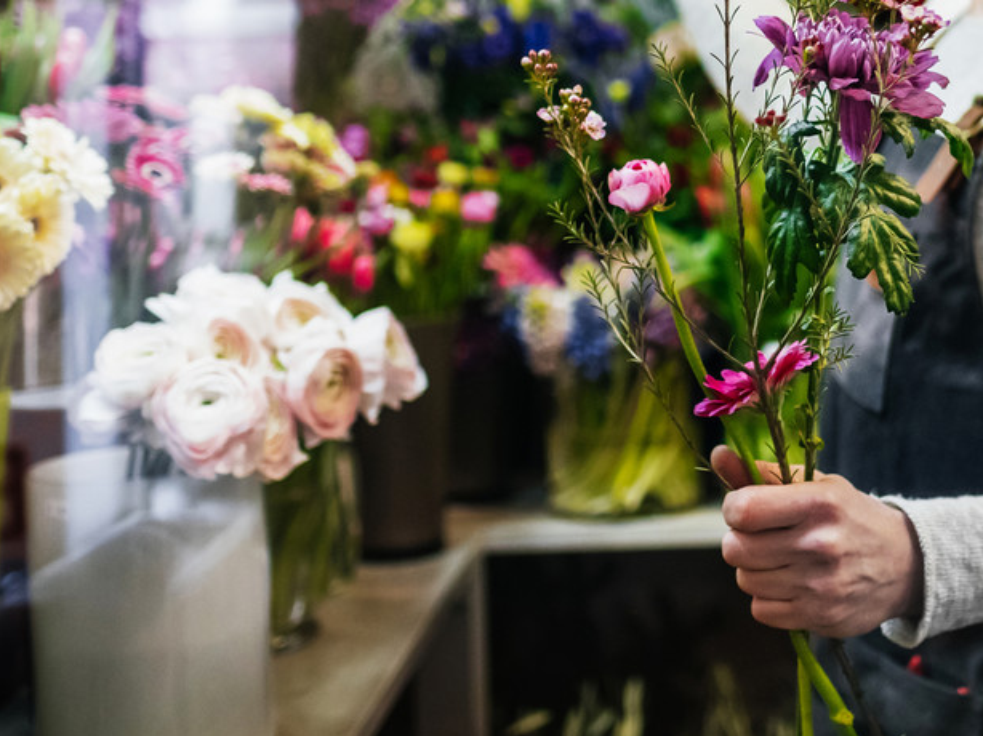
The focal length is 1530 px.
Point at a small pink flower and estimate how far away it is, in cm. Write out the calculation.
Location: (743, 381)
Edges: (695, 410), (814, 352)
Size in pixels = √((814 − 695)² + (410 − 352)²) = 132 px
Real size ≈ 7.1 cm
Depth = focal length × real size ÷ size in pixels = 1530 × 7.1 ÷ 132 = 82.3 cm
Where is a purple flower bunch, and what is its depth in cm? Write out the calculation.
Location: (858, 66)
Edges: (756, 24), (945, 85)
Size in pixels = √((945 − 756)² + (85 − 24)²) = 199 px
Real size ≈ 10.2 cm
Depth = focal length × real size ÷ size in pixels = 1530 × 10.2 ÷ 199 = 78.4 cm
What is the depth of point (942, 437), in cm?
111.0
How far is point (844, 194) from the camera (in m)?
0.813
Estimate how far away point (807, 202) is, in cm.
82.4
